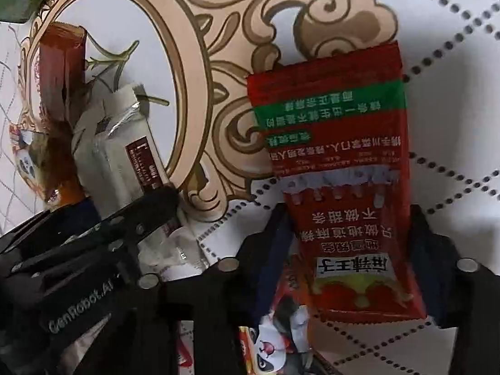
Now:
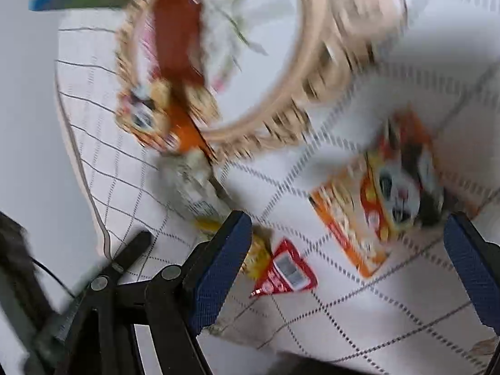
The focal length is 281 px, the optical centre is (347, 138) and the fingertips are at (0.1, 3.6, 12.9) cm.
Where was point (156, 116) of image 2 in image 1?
[36, 169]
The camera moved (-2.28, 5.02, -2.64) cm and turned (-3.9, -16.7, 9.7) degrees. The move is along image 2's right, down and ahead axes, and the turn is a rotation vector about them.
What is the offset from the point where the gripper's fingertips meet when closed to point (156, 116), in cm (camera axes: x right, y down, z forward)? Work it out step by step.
In image 1: (36, 169)
Lens distortion: too large to triangulate
Depth: about 21.2 cm
Right of the camera: about -17.3 cm
Down from the camera: about -2.0 cm
From the fingertips = (right, down, depth) - fingertips = (-17.3, -2.0, 21.2) - (0.1, 3.6, 12.9) = (-17.4, -5.6, 8.3) cm
Is that point where the fingertips would close? no
